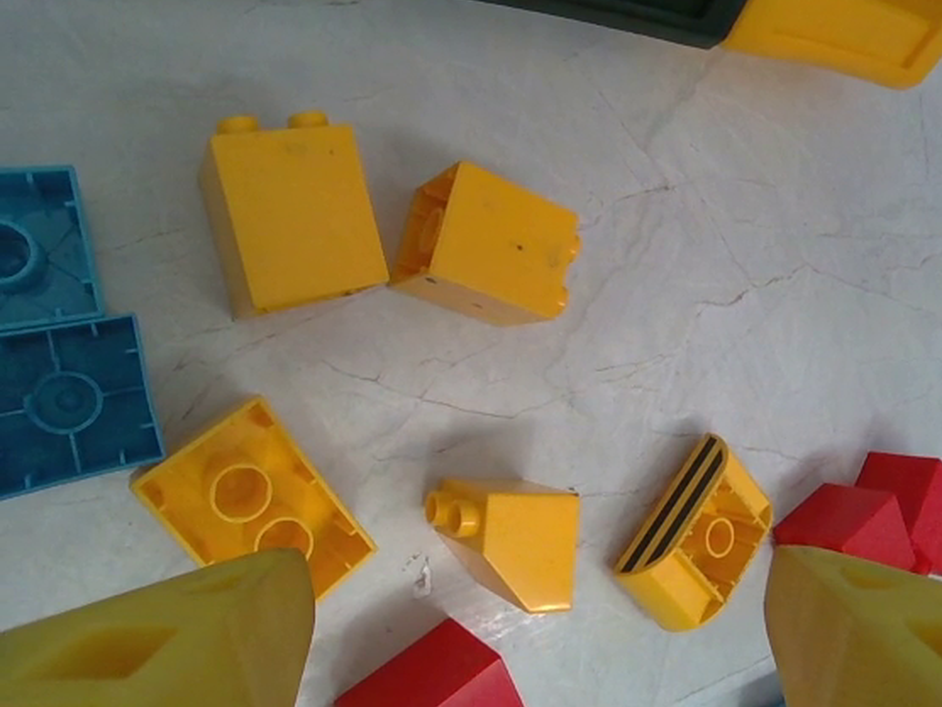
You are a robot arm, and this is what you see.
1. In this photo, is the gripper on the right or the left side of the red lego at (424, 689)?
Right.
2. In this gripper-camera shot, is the sloped yellow lego at (505, 539) positioned more than 4 centimetres from the fingertips, measured point to point?
Yes.
3. Moving the sloped yellow lego at (505, 539) toward the red lego at (424, 689): up or down, as seen in the picture?
Down.
